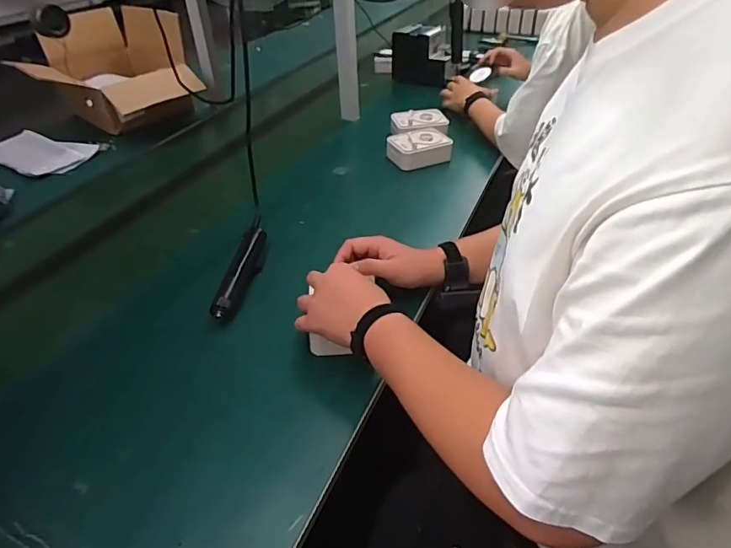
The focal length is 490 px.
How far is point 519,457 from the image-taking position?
0.337 metres

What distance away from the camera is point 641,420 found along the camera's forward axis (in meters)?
0.282

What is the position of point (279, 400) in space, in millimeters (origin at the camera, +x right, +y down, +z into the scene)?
(-116, 169, 646)

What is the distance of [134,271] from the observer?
77.5 centimetres

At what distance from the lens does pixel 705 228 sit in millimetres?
239

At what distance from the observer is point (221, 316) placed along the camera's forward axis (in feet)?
2.278

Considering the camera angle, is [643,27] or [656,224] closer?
[656,224]

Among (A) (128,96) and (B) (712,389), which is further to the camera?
(A) (128,96)

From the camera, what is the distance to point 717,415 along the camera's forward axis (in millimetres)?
266

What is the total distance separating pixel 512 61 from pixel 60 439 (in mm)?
1324

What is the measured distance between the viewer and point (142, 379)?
0.826 m

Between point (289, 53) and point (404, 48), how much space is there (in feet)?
2.477

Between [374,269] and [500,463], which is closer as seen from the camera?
[500,463]

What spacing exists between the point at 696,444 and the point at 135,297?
2.444 feet

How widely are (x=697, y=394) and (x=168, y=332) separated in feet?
2.616

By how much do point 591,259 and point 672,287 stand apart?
0.172ft

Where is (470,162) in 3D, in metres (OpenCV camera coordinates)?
(0.236, -0.254, 1.109)

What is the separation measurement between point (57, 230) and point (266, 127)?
0.551 metres

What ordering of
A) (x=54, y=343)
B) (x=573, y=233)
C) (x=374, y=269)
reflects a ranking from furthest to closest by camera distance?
(x=54, y=343) → (x=374, y=269) → (x=573, y=233)

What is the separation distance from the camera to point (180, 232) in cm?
86.3

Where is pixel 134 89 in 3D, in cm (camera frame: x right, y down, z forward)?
(-59.0, -47.0, 122.0)

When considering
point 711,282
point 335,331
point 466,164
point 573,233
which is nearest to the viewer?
point 711,282

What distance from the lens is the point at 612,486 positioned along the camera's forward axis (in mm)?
308
